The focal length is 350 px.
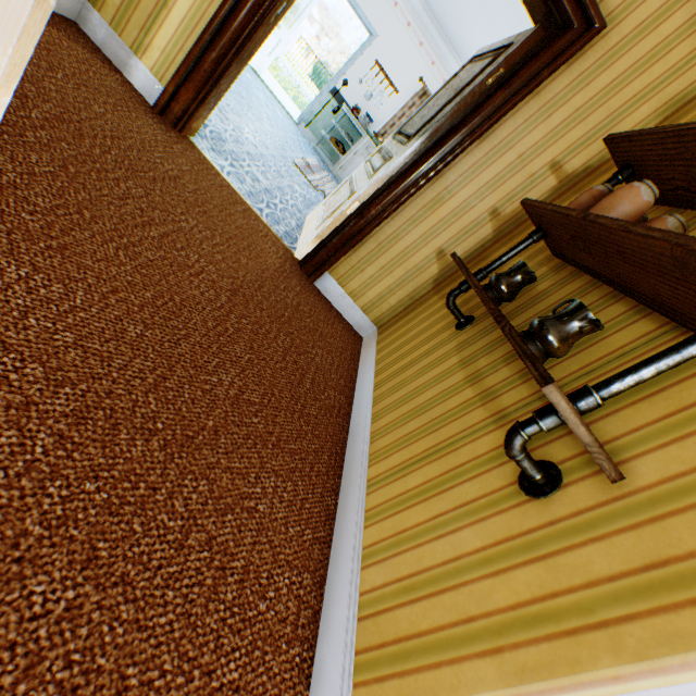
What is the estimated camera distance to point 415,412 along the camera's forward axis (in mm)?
1746

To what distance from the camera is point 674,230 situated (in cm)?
120

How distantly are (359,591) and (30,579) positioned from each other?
91 centimetres

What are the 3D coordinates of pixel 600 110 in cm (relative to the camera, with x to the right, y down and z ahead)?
(165, -155, 227)

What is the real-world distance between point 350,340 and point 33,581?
7.71 feet

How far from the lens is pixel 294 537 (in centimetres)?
132

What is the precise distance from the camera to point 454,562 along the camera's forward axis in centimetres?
104

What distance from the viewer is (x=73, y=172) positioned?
1.51 m

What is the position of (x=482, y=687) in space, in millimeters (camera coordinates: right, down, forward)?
(300, 760, 778)

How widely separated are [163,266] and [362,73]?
774 cm

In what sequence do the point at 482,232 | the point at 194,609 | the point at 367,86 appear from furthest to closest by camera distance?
the point at 367,86, the point at 482,232, the point at 194,609

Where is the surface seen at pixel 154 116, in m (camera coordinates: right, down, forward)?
(-1.36, -1.63, 2.45)

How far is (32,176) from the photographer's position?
4.35ft

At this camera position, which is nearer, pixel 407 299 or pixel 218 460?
pixel 218 460

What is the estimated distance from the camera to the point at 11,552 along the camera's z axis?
73cm

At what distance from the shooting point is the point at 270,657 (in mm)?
1010

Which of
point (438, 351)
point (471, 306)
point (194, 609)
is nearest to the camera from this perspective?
point (194, 609)

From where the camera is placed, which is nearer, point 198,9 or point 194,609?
point 194,609

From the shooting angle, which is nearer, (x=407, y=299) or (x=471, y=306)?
(x=471, y=306)

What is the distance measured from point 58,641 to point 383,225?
2697 millimetres

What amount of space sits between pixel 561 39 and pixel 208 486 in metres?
3.07

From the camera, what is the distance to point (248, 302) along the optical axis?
79.2 inches

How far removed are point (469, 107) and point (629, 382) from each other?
230cm
